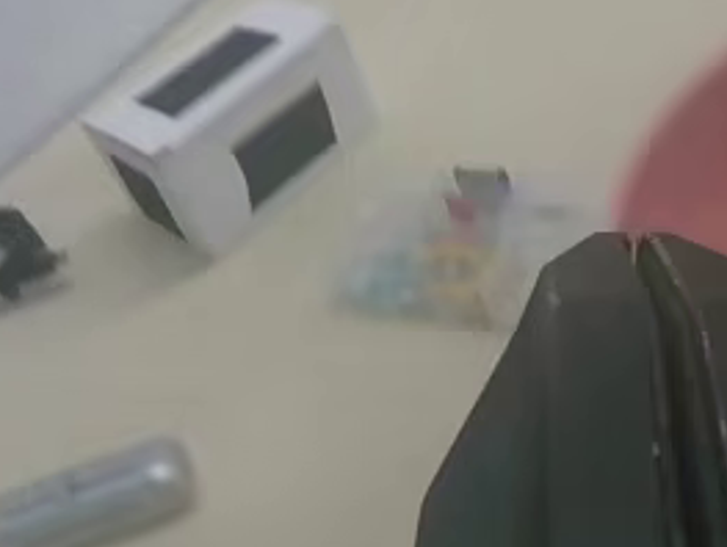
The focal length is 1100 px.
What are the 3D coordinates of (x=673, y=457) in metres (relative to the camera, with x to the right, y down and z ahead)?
(0.019, 0.011, 0.066)

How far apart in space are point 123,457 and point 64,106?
0.331 m

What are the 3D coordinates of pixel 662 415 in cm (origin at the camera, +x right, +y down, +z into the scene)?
(1.9, 0.9, 6.8)

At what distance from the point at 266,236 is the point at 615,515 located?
0.475 meters

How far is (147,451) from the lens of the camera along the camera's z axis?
427mm

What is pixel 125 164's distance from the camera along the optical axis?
0.531 metres

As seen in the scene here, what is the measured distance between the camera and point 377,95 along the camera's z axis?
23.07 inches

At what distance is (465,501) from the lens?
69 mm

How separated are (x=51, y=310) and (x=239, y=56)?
0.149 m

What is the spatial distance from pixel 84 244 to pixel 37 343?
6.4cm

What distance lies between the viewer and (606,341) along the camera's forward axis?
7.4 cm

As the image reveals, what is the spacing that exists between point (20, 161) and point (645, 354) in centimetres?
65.7

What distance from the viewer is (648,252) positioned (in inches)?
3.43

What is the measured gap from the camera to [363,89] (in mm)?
545

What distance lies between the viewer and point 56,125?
2.298ft

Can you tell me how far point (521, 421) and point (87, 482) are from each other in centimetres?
37.7

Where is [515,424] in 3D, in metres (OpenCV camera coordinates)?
(0.010, 0.010, 0.072)

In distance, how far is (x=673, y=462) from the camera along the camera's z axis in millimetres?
66
